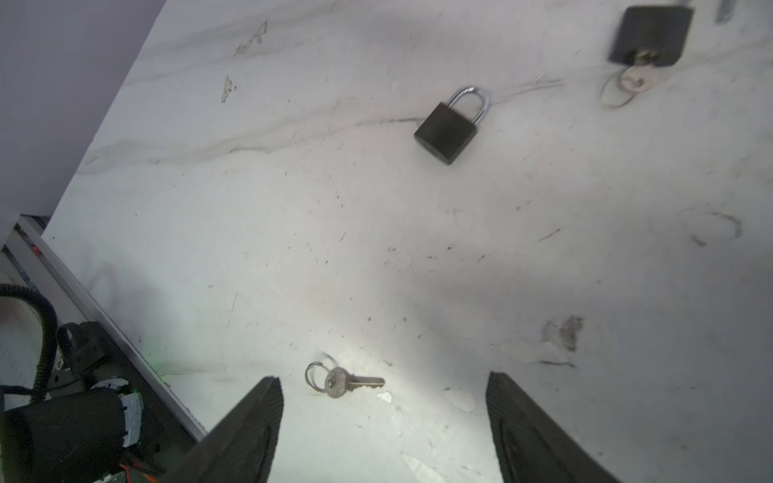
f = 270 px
(1) camera to the padlock at pixel (447, 131) distance pls
1) 9.3 cm
2) 18.0 cm
3) 4.8 cm
4) 2.5 cm
Solution: 2
(2) Distance from the key at pixel (339, 381) to the padlock at pixel (447, 131)?
1) 32.3 cm
2) 116.0 cm
3) 17.1 cm
4) 61.2 cm
Solution: 3
(3) Where along the depth axis is the key at pixel (339, 381), counting from the camera?
1) 18.0 cm
2) 32.5 cm
3) 10.0 cm
Solution: 1
(4) I need the width of the padlock at pixel (447, 131).
1) 4.6 cm
2) 3.2 cm
Solution: 2
(5) Let me know the length of the padlock at pixel (447, 131).
1) 3.1 cm
2) 0.9 cm
3) 5.8 cm
4) 1.7 cm
Solution: 3
